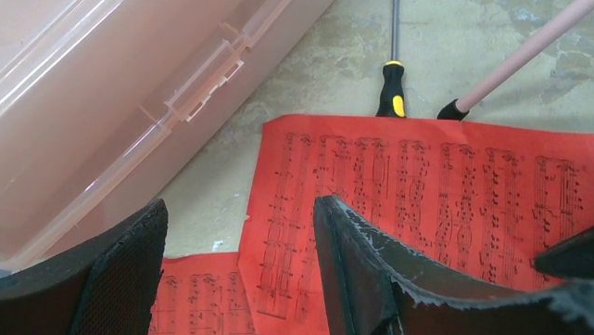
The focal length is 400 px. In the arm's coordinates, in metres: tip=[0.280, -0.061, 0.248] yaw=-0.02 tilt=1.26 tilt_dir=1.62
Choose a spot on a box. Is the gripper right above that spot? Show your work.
Box: at (82, 30)
Going straight down, the gripper lands at: (310, 267)
Offset right in the image ~ -0.112 m
Offset up in the image ~ 0.120 m
Image right, in the arm's axes = (cos(yaw), sin(yaw)) = (cos(-0.02), sin(-0.02)) = (1.000, -0.020)
Image up, in the arm's axes = (-sin(yaw), cos(yaw)) = (0.020, 1.000)
Move = offset right * image right + offset up * image up = -0.112 * (1.000, -0.020) + 0.120 * (0.020, 1.000) = (-0.110, 0.122) m
Target = tip + move = (0.280, -0.061) + (-0.110, 0.122) = (0.170, 0.061) m
Length of the move = sqrt((-0.110)**2 + 0.122**2) = 0.164 m
Lined up (within 0.02 m)? 0.164 >= 0.02, so no
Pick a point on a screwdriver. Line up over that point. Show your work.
Screwdriver: at (390, 100)
Going straight down, the gripper lands at: (310, 267)
Offset right in the image ~ 0.083 m
Offset up in the image ~ 0.145 m
Image right, in the arm's axes = (cos(yaw), sin(yaw)) = (cos(-0.02), sin(-0.02)) = (1.000, -0.020)
Image up, in the arm's axes = (-sin(yaw), cos(yaw)) = (0.020, 1.000)
Move = offset right * image right + offset up * image up = 0.083 * (1.000, -0.020) + 0.145 * (0.020, 1.000) = (0.086, 0.143) m
Target = tip + move = (0.280, -0.061) + (0.086, 0.143) = (0.366, 0.082) m
Length of the move = sqrt(0.086**2 + 0.143**2) = 0.167 m
Lined up to begin with (within 0.02 m)? 0.167 >= 0.02, so no
